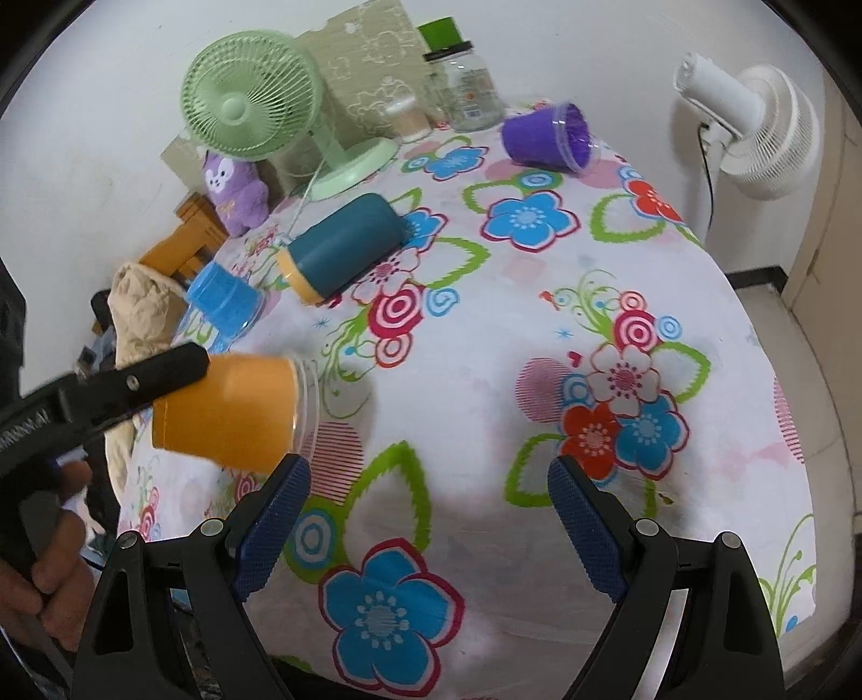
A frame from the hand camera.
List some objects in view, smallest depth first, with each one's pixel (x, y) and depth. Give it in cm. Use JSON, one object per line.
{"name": "orange cup", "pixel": [248, 412], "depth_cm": 14.1}
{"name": "purple cup", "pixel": [558, 137], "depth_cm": 21.6}
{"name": "blue plastic cup", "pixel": [228, 302], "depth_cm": 30.4}
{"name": "small white jar", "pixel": [409, 122], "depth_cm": 43.3}
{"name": "purple plush toy", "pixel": [239, 197], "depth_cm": 50.0}
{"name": "wooden chair", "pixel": [181, 256], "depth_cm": 66.0}

